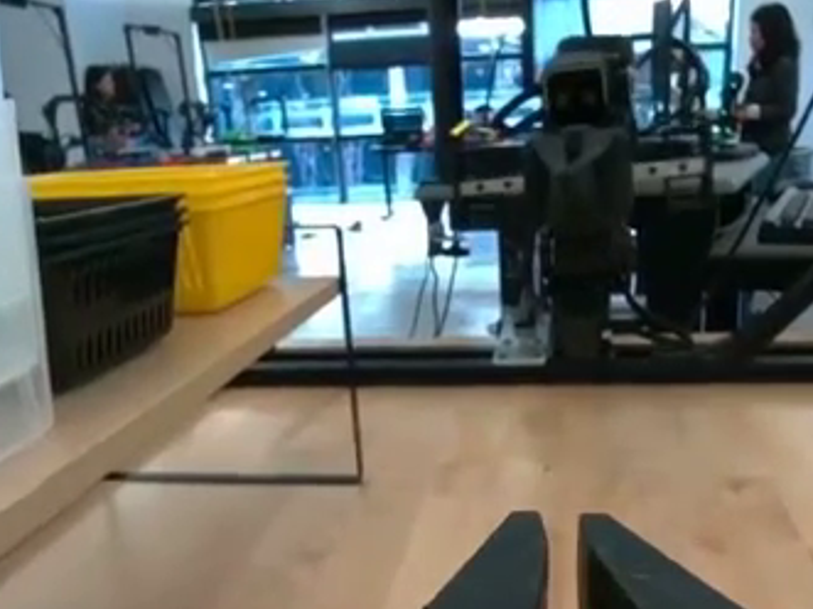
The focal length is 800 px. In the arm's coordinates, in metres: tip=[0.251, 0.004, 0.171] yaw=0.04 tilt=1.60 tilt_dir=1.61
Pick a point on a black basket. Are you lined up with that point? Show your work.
Black basket: at (111, 236)
Spot straight below the gripper: below the picture
Offset right in the picture: about -0.157 m
Offset up in the picture: about 0.224 m
Picture right, in the arm's axes = (cos(yaw), sin(yaw)) = (cos(0.04), sin(0.04)) = (0.999, 0.040)
Picture up, in the arm's axes = (-sin(yaw), cos(yaw)) = (-0.040, 0.999)
Move = offset right * picture right + offset up * picture up = -0.157 * (0.999, 0.040) + 0.224 * (-0.040, 0.999) = (-0.166, 0.217) m
New position = tip + move = (0.251, 0.004) + (-0.166, 0.217) = (0.085, 0.221) m
Distance to move = sqrt((-0.166)^2 + 0.217^2) = 0.273 m
Lined up (within 0.02 m)? 0.273 >= 0.02, so no
